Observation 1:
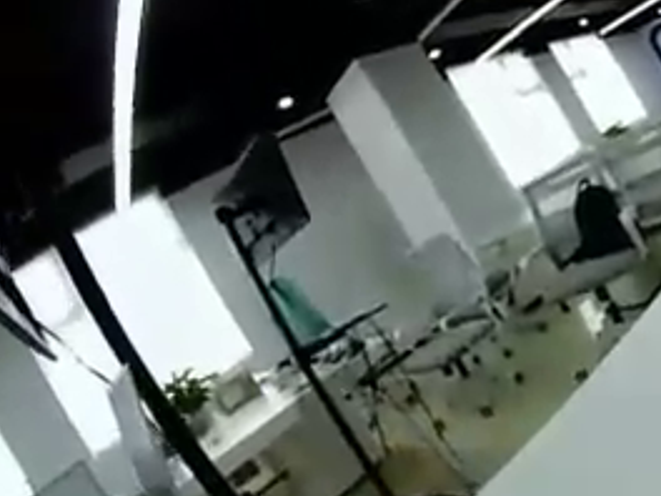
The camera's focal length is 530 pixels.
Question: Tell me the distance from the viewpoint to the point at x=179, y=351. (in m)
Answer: approximately 4.44 m

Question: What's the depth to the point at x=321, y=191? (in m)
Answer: approximately 5.12 m

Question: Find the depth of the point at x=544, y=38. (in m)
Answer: approximately 5.21 m

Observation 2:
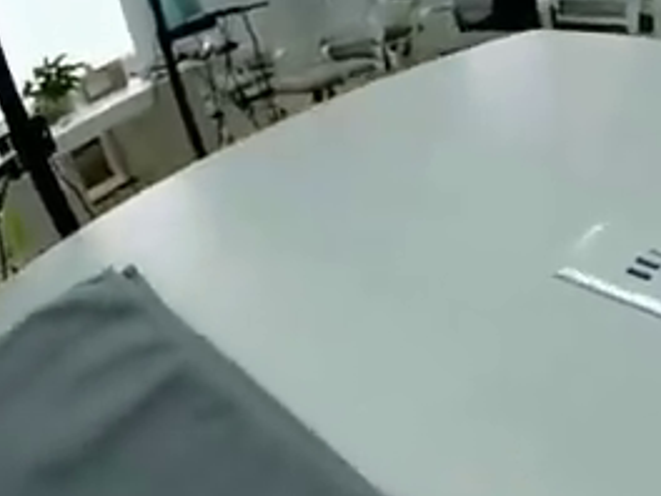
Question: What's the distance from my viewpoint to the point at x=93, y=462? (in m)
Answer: approximately 0.21 m

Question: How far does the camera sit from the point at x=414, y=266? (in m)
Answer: approximately 0.27 m

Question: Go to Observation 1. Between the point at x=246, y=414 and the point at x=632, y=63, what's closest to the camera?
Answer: the point at x=246, y=414

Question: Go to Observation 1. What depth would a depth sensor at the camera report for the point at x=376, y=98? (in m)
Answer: approximately 4.36 m

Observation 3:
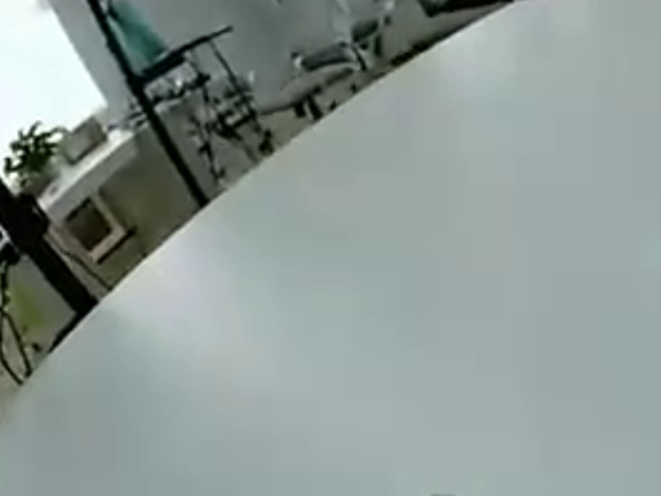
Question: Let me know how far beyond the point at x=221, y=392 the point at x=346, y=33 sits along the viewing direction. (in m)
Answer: approximately 2.80 m

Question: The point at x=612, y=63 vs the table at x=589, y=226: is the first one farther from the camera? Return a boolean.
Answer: true

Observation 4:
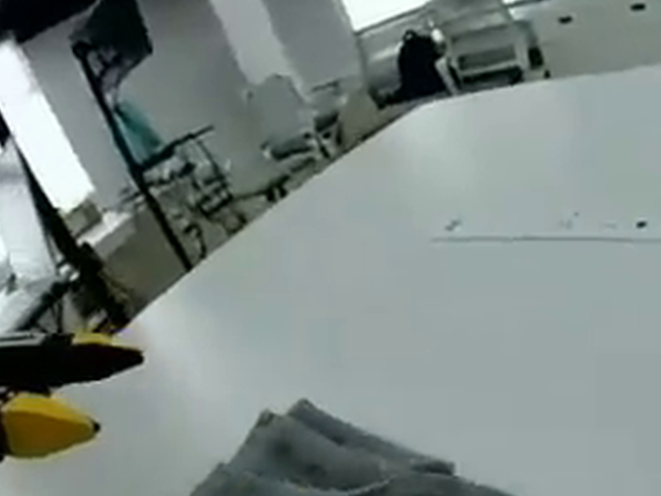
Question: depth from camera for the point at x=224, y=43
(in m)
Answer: approximately 5.07 m

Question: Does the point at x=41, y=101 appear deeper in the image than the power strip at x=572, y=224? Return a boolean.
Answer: true

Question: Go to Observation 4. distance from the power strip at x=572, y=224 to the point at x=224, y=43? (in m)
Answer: approximately 5.25 m

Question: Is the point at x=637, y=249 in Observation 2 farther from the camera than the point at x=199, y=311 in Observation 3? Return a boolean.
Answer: false

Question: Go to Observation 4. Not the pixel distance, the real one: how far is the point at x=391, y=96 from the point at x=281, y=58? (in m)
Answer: approximately 1.71 m

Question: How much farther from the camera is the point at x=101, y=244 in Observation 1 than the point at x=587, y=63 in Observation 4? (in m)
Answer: 2.12 m

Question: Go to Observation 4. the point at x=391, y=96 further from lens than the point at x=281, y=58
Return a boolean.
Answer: false

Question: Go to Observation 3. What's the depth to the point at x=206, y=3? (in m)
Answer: approximately 4.27 m

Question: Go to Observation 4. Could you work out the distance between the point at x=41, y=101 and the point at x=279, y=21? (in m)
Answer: approximately 2.28 m

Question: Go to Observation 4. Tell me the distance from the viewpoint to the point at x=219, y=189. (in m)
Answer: approximately 3.33 m

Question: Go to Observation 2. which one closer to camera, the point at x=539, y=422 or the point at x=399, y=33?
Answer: the point at x=539, y=422

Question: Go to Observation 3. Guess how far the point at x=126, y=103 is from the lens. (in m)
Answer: approximately 4.24 m

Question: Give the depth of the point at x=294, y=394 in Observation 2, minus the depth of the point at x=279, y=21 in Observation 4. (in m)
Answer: -4.02 m

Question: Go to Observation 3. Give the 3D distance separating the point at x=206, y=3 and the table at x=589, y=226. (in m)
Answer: approximately 4.75 m

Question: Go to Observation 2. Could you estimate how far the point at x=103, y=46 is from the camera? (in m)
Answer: approximately 4.00 m

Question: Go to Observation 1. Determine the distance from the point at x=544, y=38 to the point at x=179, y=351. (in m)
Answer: approximately 4.90 m

